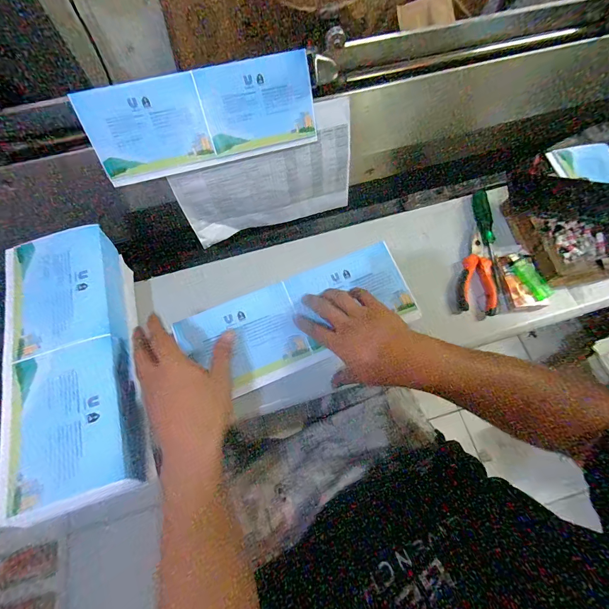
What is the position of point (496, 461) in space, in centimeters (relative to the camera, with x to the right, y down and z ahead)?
(57.3, 46.7, 99.5)

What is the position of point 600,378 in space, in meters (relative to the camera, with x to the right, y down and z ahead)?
(0.777, 0.191, 0.863)

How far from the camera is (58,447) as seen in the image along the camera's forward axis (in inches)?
13.59

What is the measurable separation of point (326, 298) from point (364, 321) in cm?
5.5

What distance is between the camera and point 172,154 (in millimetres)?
475

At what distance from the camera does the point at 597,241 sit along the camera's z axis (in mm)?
499

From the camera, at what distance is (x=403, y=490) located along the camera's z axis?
0.45 metres

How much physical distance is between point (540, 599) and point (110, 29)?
1343mm

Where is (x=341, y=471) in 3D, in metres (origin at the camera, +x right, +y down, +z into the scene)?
(0.052, 0.232, 0.471)

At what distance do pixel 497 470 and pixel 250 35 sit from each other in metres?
1.40

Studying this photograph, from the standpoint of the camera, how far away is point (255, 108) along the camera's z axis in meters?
0.46

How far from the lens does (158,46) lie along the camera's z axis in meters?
0.91

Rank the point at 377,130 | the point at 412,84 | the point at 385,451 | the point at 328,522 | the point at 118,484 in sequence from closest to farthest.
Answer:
the point at 118,484, the point at 328,522, the point at 385,451, the point at 412,84, the point at 377,130

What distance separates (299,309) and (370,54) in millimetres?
843

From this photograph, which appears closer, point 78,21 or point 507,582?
point 507,582

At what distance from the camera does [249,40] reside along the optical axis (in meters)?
0.85

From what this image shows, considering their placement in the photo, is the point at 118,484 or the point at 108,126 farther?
the point at 108,126

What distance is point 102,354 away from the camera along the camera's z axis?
0.38 meters

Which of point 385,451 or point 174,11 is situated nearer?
point 385,451

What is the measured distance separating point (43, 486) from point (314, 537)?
0.992 ft

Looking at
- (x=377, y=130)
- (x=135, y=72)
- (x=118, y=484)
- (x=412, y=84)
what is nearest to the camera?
(x=118, y=484)

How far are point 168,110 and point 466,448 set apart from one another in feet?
3.75

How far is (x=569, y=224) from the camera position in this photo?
20.35 inches
